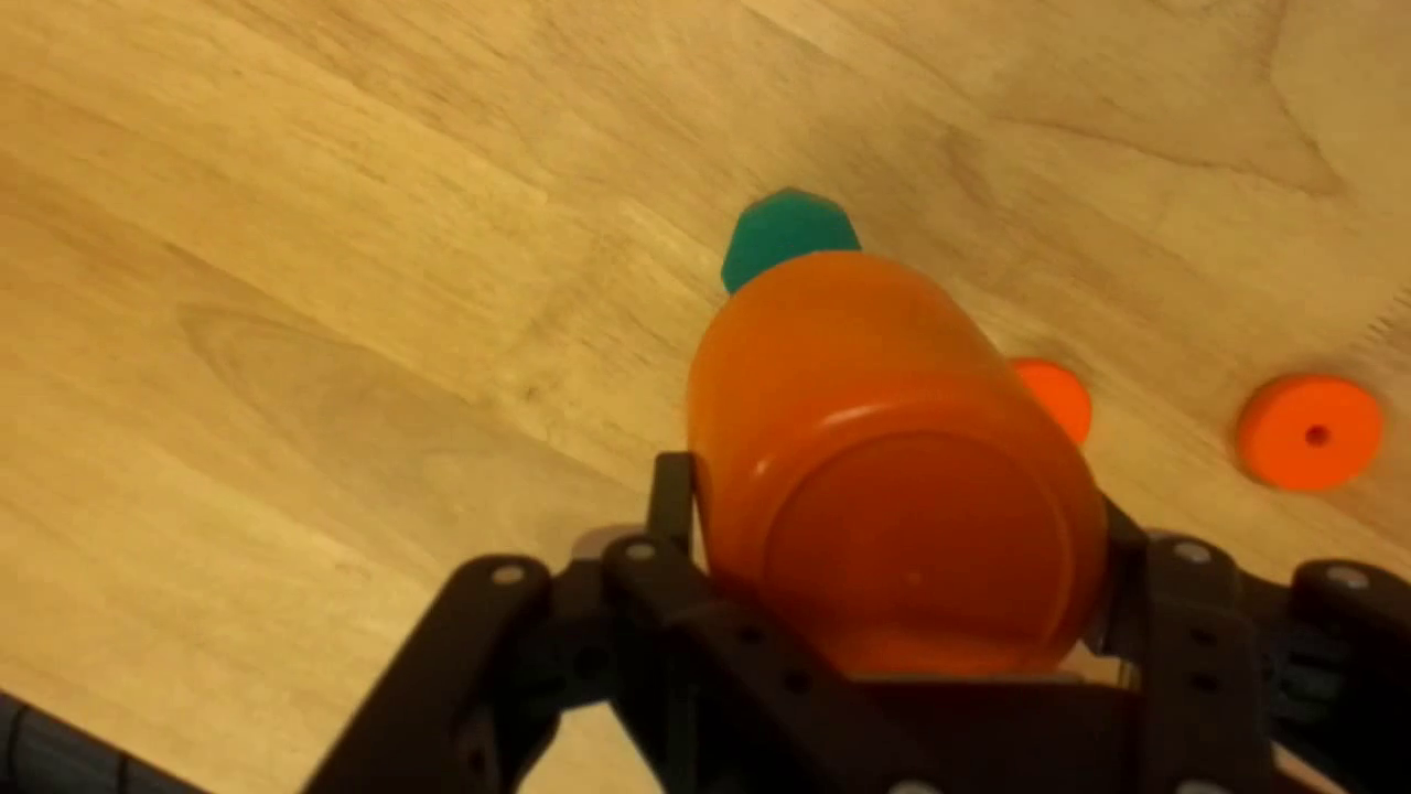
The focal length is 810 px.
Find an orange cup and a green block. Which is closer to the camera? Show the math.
Orange cup: at (904, 522), depth ≈ 12.0 cm
Green block: at (790, 224), depth ≈ 20.7 cm
Comparison: 12.0 < 20.7
Closer to the camera: orange cup
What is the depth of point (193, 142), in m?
0.261
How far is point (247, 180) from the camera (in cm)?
26.3
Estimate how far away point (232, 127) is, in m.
0.258
